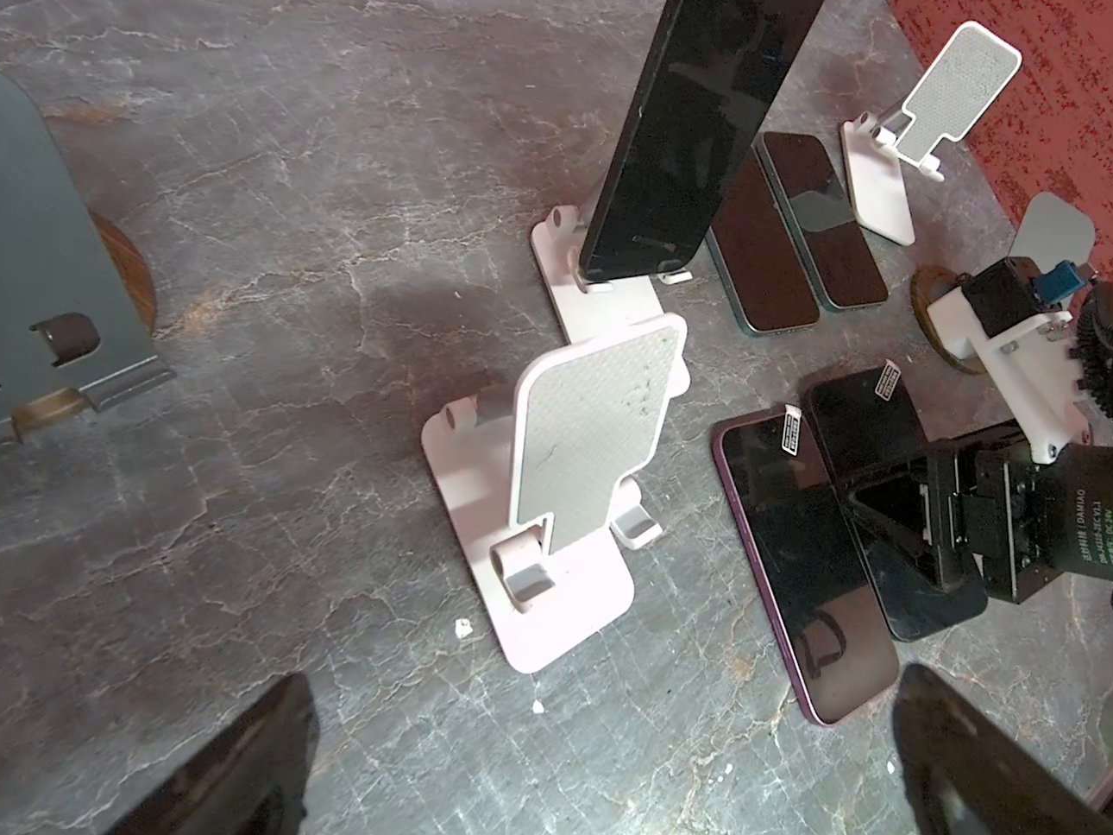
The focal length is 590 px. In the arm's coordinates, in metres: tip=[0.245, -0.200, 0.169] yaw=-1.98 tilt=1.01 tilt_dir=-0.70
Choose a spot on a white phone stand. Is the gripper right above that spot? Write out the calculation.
White phone stand: pixel (539, 450)
Spot straight below the gripper: (422, 703)
Error right in the image ≈ 0.010 m
Error up in the image ≈ 0.065 m
Image right, in the arm's axes = (cos(yaw), sin(yaw)) = (cos(-1.98), sin(-1.98)) = (-0.398, -0.917)
Image up, in the arm's axes = (-sin(yaw), cos(yaw)) = (0.917, -0.398)
Move = error right × image right + error up × image up = 0.010 × (-0.398, -0.917) + 0.065 × (0.917, -0.398) = (0.056, -0.035) m
Target = tip + move = (0.245, -0.200) + (0.056, -0.035) = (0.301, -0.235) m
Distance to move = √(0.056² + (-0.035)²) = 0.066 m
Lined up (within 0.02 m)? 0.066 ≥ 0.02, so no
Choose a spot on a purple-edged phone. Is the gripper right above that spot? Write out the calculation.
Purple-edged phone: pixel (827, 619)
Spot straight below the gripper: (422, 703)
Error right in the image ≈ 0.206 m
Error up in the image ≈ 0.035 m
Image right, in the arm's axes = (cos(yaw), sin(yaw)) = (cos(-1.98), sin(-1.98)) = (-0.398, -0.917)
Image up, in the arm's axes = (-sin(yaw), cos(yaw)) = (0.917, -0.398)
Move = error right × image right + error up × image up = 0.206 × (-0.398, -0.917) + 0.035 × (0.917, -0.398) = (-0.050, -0.203) m
Target = tip + move = (0.245, -0.200) + (-0.050, -0.203) = (0.195, -0.403) m
Distance to move = √((-0.050)² + (-0.203)²) = 0.209 m
Lined up (within 0.02 m)? 0.209 ≥ 0.02, so no
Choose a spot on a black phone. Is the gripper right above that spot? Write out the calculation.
Black phone: pixel (770, 295)
Spot straight below the gripper: (422, 703)
Error right in the image ≈ 0.195 m
Error up in the image ≈ 0.223 m
Image right, in the arm's axes = (cos(yaw), sin(yaw)) = (cos(-1.98), sin(-1.98)) = (-0.398, -0.917)
Image up, in the arm's axes = (-sin(yaw), cos(yaw)) = (0.917, -0.398)
Move = error right × image right + error up × image up = 0.195 × (-0.398, -0.917) + 0.223 × (0.917, -0.398) = (0.127, -0.268) m
Target = tip + move = (0.245, -0.200) + (0.127, -0.268) = (0.372, -0.468) m
Distance to move = √(0.127² + (-0.268)²) = 0.297 m
Lined up (within 0.02 m)? 0.297 ≥ 0.02, so no
